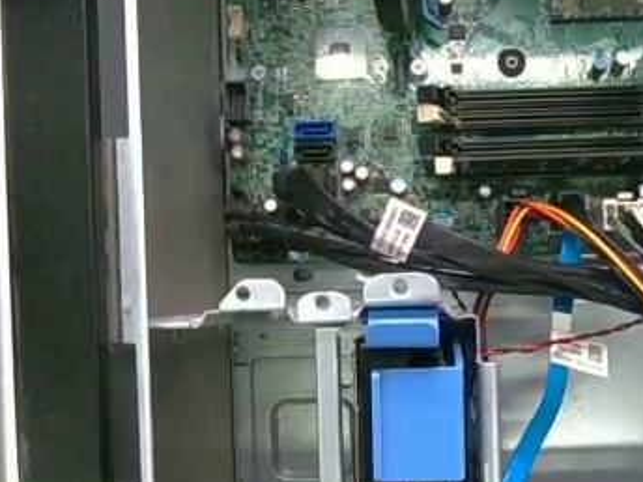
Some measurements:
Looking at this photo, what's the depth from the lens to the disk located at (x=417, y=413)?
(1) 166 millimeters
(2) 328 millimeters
(1)
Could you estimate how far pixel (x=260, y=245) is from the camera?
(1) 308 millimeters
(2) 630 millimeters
(1)
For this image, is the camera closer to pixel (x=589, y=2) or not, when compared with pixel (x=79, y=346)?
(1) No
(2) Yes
(1)
